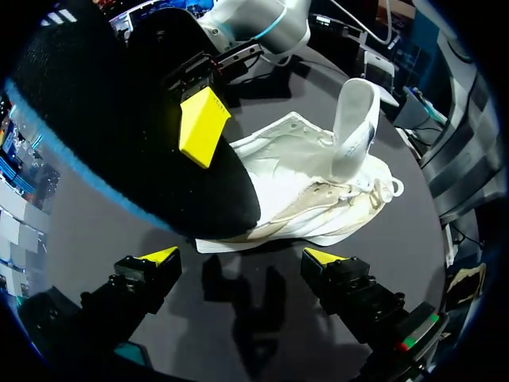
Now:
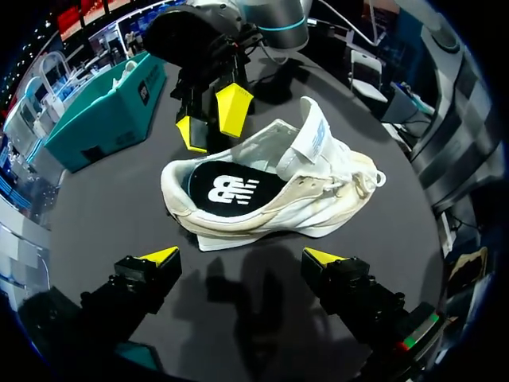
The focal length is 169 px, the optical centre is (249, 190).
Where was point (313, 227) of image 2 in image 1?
[323, 236]
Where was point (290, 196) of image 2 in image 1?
[303, 205]
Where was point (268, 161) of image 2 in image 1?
[278, 160]
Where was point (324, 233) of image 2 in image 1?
[332, 242]
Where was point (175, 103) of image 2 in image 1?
hidden
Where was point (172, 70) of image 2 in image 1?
hidden
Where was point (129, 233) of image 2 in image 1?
[127, 228]
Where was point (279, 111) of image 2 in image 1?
[292, 107]
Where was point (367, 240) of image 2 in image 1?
[376, 251]
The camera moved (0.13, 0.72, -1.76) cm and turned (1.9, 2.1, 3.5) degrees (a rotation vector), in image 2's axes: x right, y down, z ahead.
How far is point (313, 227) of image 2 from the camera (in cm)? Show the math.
In image 1: (323, 236)
Lens distortion: too large to triangulate
Depth ≈ 19.2 cm
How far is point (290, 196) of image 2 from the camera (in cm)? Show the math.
In image 1: (303, 205)
Lens distortion: small
With the camera's turn undone = (303, 205) rotated by (-1.9, -2.1, -3.5) degrees = (297, 207)
Parallax in y = 207 - 196 = 11 px
Pixels from centre = 207 - 190 = 17 px
Depth = (focal length × move down - pixels from centre × move ahead) / parallax = (169 × 0.72 - 17 × (-1.76)) / 11 = (121.68 - (-29.92)) / 11 = 151.6 / 11 = 13.8 cm
